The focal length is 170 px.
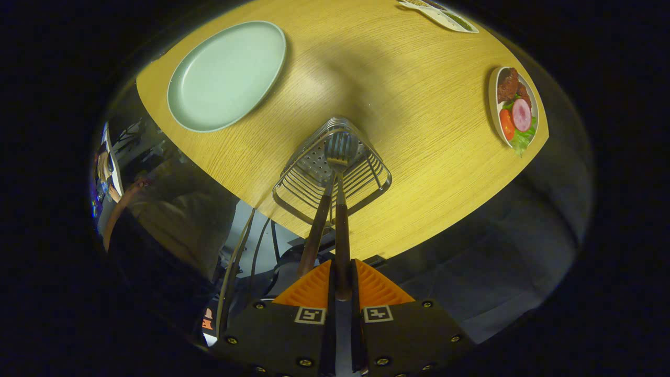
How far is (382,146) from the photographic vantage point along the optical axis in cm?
22.1

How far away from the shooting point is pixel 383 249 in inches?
14.41

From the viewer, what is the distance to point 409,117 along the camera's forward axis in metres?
0.193

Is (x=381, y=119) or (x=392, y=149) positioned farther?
(x=392, y=149)

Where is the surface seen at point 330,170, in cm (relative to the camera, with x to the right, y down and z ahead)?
(-1.3, -4.0, 23.8)

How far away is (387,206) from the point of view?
0.286 m

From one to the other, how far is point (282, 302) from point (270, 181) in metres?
0.216

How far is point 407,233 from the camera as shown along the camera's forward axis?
336 millimetres

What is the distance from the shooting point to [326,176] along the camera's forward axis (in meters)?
0.245

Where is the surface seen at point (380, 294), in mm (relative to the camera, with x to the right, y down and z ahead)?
(24, 68, 84)

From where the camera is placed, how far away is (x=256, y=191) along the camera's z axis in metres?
0.265

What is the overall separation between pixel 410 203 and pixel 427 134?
139 mm

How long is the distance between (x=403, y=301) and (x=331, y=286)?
1.84 inches

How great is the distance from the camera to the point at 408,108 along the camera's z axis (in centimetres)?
18.5

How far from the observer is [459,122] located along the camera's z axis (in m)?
0.191

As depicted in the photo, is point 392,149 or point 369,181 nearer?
point 392,149

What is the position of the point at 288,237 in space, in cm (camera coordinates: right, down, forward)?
(-33.8, 32.5, 107.8)

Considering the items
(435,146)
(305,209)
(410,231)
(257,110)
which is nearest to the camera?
(257,110)

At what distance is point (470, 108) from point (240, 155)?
0.366m

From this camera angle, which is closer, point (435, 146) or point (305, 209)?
point (435, 146)

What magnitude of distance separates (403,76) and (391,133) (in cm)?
9.6

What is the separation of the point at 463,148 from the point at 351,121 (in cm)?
19.1

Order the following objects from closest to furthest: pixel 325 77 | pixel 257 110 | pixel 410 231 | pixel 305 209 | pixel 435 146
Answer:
pixel 325 77, pixel 257 110, pixel 435 146, pixel 305 209, pixel 410 231
